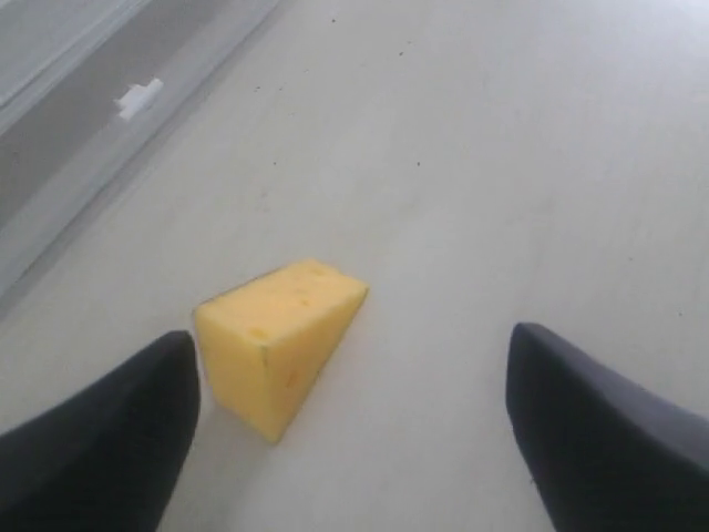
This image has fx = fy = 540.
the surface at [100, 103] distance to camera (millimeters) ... 277
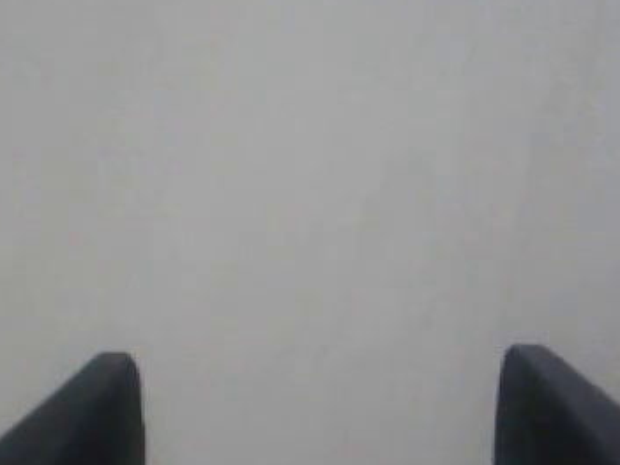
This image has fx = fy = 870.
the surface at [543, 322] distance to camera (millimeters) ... 250
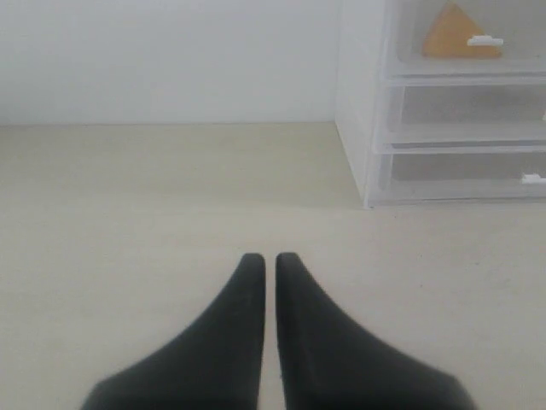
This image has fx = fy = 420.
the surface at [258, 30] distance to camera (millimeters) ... 609
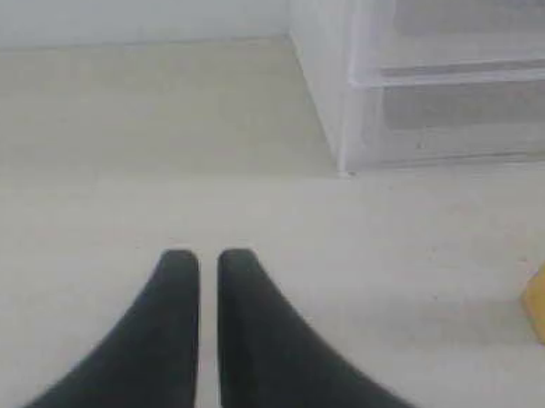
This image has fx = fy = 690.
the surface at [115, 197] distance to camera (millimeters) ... 461
